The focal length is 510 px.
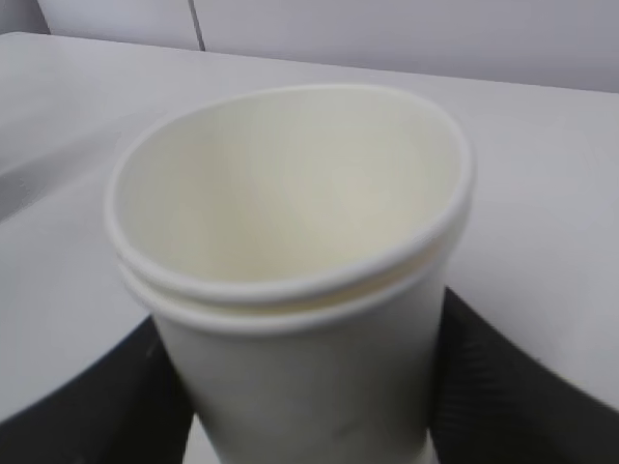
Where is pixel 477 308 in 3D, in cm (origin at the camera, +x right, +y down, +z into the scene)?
(5.7, 2.6, 17.6)

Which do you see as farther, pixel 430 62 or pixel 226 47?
pixel 226 47

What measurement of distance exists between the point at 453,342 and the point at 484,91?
25.2 centimetres

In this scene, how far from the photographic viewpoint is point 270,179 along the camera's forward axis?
11.8 cm

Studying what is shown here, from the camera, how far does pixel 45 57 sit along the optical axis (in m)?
0.569

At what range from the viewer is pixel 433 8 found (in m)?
0.335

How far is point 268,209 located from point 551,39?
0.262 m

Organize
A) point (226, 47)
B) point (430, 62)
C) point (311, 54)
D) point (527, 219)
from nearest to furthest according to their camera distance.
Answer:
1. point (527, 219)
2. point (430, 62)
3. point (311, 54)
4. point (226, 47)

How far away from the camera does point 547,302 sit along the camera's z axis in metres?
0.173

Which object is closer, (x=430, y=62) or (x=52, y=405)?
(x=52, y=405)

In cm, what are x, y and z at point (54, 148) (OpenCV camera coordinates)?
(-17.5, -5.8, 35.2)

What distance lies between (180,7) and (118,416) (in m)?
0.492

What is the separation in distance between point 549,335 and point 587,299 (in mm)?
21

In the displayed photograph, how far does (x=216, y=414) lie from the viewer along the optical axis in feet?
0.298

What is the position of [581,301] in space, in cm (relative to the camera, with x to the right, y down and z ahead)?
(9.1, 2.3, 17.1)

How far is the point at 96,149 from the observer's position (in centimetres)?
33.8

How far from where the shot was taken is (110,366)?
0.085 metres

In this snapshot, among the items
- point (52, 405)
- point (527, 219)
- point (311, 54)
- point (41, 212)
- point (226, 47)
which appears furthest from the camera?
point (226, 47)

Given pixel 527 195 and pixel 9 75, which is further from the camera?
pixel 9 75

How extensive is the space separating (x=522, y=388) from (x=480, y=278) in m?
0.115

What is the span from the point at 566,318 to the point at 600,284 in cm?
2.1

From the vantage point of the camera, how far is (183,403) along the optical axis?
3.95 inches

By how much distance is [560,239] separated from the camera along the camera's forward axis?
196mm
